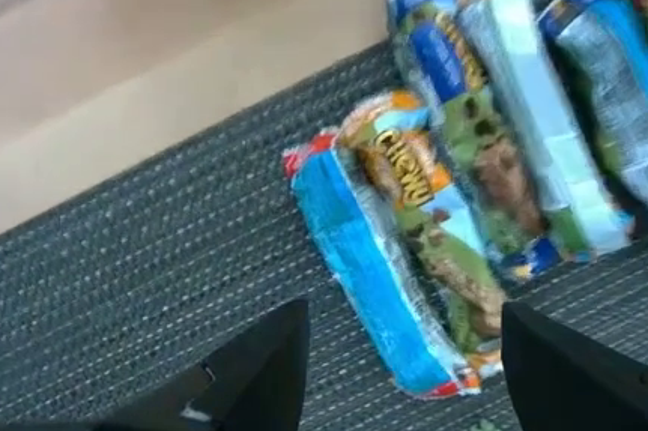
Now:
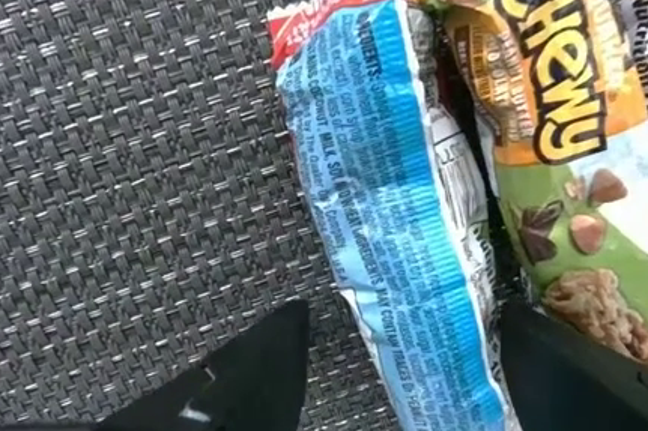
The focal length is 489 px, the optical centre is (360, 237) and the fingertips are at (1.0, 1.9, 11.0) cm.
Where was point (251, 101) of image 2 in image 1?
[280, 197]
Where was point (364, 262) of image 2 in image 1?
[340, 258]
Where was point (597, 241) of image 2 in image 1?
[441, 240]
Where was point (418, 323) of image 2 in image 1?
[368, 283]
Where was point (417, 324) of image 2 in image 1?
[367, 283]
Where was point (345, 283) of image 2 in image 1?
[333, 270]
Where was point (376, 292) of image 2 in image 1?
[348, 272]
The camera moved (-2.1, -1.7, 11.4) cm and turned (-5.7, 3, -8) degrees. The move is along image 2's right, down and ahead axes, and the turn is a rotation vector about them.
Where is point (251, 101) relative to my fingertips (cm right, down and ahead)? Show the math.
Match in image 1: (280, 197)
Lens distortion: small
With the camera's turn undone = (280, 197) rotated by (5.7, -3, 8) degrees = (262, 134)
Shift in y = 134 - 101 = 33 px
Pixels from centre = 134 - 237 = -103 px
Depth = (focal length × move down - pixels from centre × move ahead) / shift = (489 × (-1.7) - (-103) × 11.4) / 33 = (-831.3 - (-1174.2)) / 33 = 342.9 / 33 = 10.4 cm
Right of the camera = (x - centre x) × depth / focal length = (251 - 360) × 10.4 / 489 = -2.3 cm
Down from the camera = (y - centre y) × depth / focal length = (101 - 237) × 10.4 / 489 = -2.9 cm
From the fingertips = (right, down, depth) - fingertips = (-2.3, -2.9, 10.4) - (1.0, 1.9, 11.0) = (-3.3, -4.8, -0.6) cm
Would closing now pinch that exact spot? no
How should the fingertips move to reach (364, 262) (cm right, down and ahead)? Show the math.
Match in image 1: (340, 258)
Lens distortion: small
With the camera's turn undone = (340, 258) rotated by (5.7, -3, 8) degrees = (315, 205)
Shift in y = 205 - 262 = -57 px
Pixels from centre = 205 - 237 = -32 px
Depth = (focal length × move down - pixels from centre × move ahead) / shift = (489 × (-1.7) - (-32) × 11.4) / (-57) = (-831.3 - (-364.8)) / (-57) = -466.5 / (-57) = 8.2 cm
Right of the camera = (x - centre x) × depth / focal length = (364 - 360) × 8.2 / 489 = 0.1 cm
Down from the camera = (y - centre y) × depth / focal length = (262 - 237) × 8.2 / 489 = 0.4 cm
From the fingertips = (right, down, depth) - fingertips = (0.1, 0.4, 8.2) - (1.0, 1.9, 11.0) = (-0.9, -1.5, -2.8) cm
Would closing now pinch that exact spot? no
